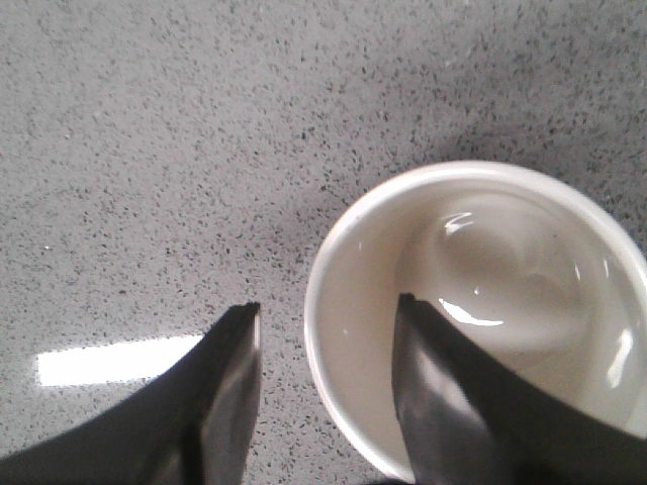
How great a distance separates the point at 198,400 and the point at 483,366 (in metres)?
0.046

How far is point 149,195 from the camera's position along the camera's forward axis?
0.277m

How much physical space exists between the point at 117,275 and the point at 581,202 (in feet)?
0.807

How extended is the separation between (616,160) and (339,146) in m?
0.115

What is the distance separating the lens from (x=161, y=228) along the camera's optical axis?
0.275m

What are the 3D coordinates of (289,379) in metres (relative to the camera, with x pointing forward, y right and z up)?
(0.249, -0.017, -0.078)

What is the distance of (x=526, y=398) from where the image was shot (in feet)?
0.240

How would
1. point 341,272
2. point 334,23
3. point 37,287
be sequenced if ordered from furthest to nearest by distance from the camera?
point 37,287 → point 334,23 → point 341,272

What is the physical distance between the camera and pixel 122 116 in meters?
0.282

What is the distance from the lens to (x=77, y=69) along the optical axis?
0.963 feet

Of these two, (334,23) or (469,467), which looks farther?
(334,23)

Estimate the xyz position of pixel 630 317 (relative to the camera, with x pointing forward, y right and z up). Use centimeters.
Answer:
(14.4, 8.7, -2.7)

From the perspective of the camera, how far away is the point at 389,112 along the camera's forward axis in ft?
0.746

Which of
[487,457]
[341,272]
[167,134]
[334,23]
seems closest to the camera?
[487,457]

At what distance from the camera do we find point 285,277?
24.9 cm

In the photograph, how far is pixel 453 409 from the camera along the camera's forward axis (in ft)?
0.249

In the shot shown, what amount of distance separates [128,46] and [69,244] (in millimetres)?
120

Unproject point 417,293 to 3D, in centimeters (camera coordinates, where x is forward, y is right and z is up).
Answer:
(22.0, 4.1, -3.2)

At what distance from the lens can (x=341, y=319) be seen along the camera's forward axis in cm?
16.0

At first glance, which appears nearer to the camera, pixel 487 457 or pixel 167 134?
pixel 487 457

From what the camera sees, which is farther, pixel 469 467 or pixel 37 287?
pixel 37 287

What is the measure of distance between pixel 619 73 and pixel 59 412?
343mm

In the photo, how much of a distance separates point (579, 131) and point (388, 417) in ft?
0.442
